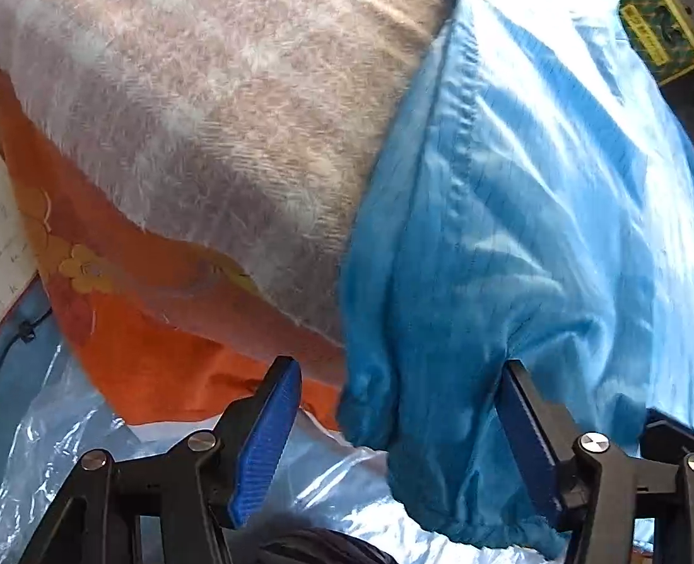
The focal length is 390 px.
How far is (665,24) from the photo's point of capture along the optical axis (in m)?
0.595

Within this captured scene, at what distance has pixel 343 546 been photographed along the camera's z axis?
32.1cm

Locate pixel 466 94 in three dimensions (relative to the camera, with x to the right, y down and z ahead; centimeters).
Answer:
(4.6, -7.5, 13.7)

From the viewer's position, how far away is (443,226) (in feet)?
0.384

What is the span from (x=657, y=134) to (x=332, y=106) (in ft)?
1.600

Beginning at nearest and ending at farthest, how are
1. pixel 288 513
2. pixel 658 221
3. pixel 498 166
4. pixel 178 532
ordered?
pixel 178 532 → pixel 498 166 → pixel 658 221 → pixel 288 513

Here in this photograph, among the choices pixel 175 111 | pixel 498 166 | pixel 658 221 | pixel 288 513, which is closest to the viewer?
pixel 175 111

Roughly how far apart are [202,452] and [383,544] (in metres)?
0.465

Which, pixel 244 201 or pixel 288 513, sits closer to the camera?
pixel 244 201

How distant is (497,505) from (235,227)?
0.406 ft

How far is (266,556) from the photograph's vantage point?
0.304m

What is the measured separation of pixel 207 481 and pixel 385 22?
0.193 metres

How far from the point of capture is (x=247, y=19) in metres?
0.124

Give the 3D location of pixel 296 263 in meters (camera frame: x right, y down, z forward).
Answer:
(-0.016, -0.006, 0.121)

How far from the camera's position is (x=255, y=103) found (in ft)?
0.380

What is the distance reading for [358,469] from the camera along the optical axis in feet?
1.413

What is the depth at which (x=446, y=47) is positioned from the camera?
148 mm

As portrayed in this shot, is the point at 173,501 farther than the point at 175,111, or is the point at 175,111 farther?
the point at 175,111

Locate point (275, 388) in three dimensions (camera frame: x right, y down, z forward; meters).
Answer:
(-0.019, 0.028, 0.098)

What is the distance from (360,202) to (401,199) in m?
0.013

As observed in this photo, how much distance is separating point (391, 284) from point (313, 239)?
27mm

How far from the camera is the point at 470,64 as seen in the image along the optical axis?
0.145 m
